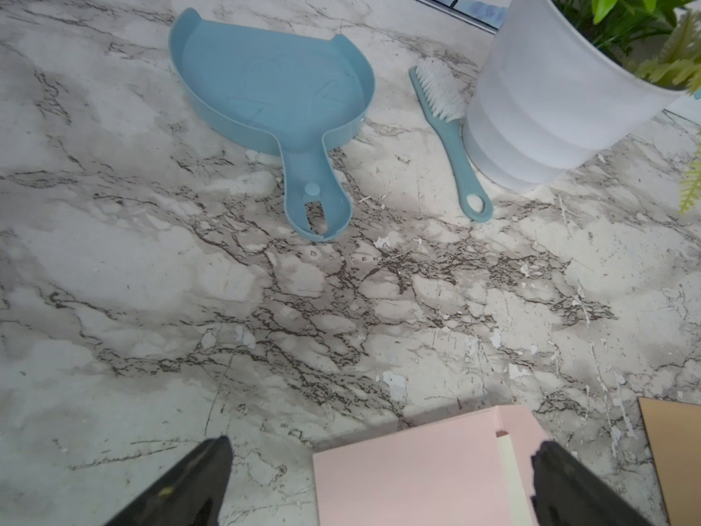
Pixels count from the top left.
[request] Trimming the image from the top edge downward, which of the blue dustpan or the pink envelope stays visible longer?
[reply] The pink envelope
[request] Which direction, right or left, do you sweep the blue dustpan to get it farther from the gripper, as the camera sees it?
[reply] Left
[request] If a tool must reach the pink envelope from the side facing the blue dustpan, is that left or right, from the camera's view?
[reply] Left
